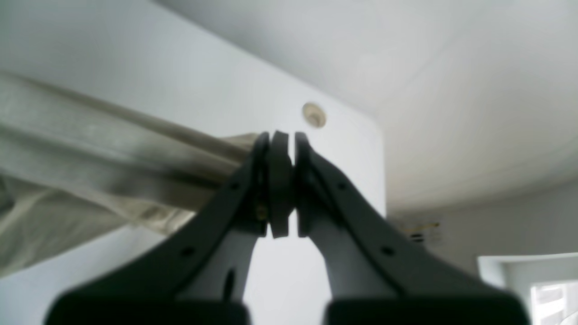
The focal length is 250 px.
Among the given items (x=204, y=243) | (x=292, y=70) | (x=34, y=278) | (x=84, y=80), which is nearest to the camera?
(x=204, y=243)

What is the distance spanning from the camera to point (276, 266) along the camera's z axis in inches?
16.03

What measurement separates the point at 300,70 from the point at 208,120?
28.6 cm

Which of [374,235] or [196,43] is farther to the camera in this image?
[196,43]

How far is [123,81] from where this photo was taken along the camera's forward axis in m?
0.384

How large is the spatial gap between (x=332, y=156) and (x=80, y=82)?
1.512 ft

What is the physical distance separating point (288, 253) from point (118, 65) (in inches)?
16.22

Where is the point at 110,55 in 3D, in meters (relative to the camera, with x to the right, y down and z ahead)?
(-0.283, -0.170, 0.388)

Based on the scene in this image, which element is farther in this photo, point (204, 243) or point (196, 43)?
point (196, 43)

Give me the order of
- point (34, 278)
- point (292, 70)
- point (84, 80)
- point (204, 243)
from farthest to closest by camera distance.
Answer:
point (292, 70)
point (84, 80)
point (34, 278)
point (204, 243)

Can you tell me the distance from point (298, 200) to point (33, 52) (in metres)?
0.459

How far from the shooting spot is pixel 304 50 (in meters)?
0.559

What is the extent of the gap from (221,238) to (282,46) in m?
0.564

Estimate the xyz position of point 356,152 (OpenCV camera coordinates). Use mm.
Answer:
(165, -25, 610)

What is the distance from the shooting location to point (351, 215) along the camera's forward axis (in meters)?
0.070

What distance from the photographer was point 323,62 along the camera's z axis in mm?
583

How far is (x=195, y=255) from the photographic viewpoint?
5.7 cm

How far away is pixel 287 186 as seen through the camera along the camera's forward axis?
93mm

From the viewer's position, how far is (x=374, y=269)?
0.179 ft

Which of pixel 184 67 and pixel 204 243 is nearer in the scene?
pixel 204 243

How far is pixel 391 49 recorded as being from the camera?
535mm

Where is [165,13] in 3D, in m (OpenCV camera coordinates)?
(-0.237, -0.286, 0.472)

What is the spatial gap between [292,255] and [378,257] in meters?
0.398
